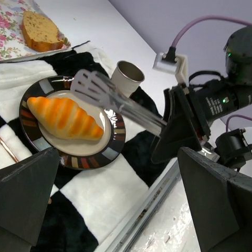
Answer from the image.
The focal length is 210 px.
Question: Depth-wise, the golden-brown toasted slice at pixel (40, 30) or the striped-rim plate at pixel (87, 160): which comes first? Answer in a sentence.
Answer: Comparing how far the golden-brown toasted slice at pixel (40, 30) and the striped-rim plate at pixel (87, 160) are from the camera, the nearer is the striped-rim plate.

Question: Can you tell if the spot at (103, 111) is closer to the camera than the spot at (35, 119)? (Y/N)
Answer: N

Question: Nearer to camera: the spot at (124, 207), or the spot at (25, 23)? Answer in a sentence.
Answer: Comparing the spot at (124, 207) with the spot at (25, 23), the nearer to the camera is the spot at (124, 207).

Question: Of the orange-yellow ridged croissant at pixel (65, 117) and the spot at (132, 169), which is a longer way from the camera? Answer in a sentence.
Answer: In this photo, of the orange-yellow ridged croissant at pixel (65, 117) and the spot at (132, 169), the more distant one is the spot at (132, 169).

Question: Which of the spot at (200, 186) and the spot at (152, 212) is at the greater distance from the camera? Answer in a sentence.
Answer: Of the spot at (200, 186) and the spot at (152, 212), the one with the larger depth is the spot at (152, 212).

